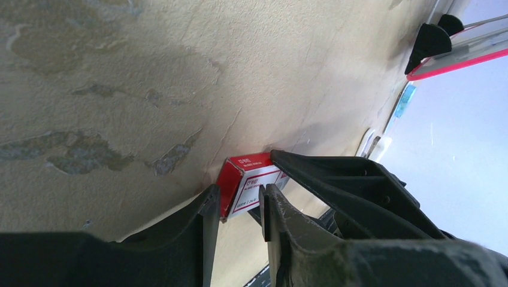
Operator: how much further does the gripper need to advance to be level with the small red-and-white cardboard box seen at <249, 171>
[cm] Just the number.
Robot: 1.0
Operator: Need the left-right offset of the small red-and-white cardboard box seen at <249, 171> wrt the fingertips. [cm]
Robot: 0.3 to the right
